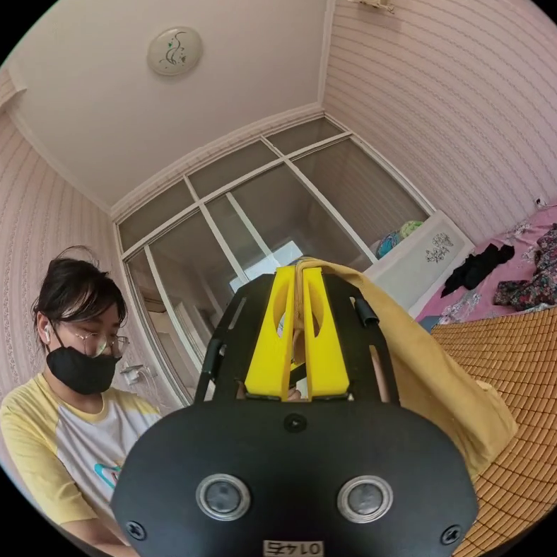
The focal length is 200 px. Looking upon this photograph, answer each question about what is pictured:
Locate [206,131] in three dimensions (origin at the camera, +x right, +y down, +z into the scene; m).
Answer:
(-0.692, -1.329, 1.464)

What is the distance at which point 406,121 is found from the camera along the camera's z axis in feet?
3.499

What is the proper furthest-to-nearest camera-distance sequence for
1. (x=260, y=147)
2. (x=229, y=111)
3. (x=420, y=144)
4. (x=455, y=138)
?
(x=260, y=147)
(x=229, y=111)
(x=420, y=144)
(x=455, y=138)

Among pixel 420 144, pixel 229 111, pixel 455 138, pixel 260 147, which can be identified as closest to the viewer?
pixel 455 138

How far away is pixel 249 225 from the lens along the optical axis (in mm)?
1521

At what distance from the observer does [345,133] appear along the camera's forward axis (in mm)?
1655

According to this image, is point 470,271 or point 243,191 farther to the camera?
point 243,191

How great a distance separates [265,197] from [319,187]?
486 mm

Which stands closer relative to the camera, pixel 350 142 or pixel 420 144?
pixel 420 144

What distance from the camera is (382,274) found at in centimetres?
120.4

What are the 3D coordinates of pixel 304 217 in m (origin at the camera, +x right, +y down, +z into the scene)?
(0.202, -0.487, 1.527)

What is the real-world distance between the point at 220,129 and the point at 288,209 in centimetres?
106.3

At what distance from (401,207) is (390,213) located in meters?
0.136

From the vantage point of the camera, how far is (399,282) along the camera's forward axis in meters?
1.166

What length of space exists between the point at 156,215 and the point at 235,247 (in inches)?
34.51

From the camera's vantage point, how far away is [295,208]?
1.547 meters

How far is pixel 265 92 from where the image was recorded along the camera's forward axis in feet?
4.437

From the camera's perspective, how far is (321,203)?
4.810 ft

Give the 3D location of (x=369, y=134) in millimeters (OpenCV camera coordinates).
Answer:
(863, -1400, 1493)

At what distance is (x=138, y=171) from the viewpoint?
140.0 cm

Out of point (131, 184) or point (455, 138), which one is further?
point (131, 184)

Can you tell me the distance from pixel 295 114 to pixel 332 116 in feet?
1.383

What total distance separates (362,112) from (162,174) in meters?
2.004
